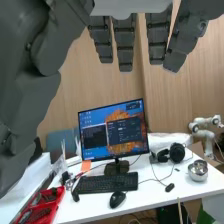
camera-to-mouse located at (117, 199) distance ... 762 millimeters
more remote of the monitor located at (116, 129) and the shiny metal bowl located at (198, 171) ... The monitor
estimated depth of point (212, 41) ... 2589 millimeters
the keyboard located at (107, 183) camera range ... 943 millimeters
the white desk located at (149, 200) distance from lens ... 750 millimeters
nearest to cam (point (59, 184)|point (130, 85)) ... Point (59, 184)
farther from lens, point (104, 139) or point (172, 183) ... Point (104, 139)
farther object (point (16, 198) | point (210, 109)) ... Point (210, 109)
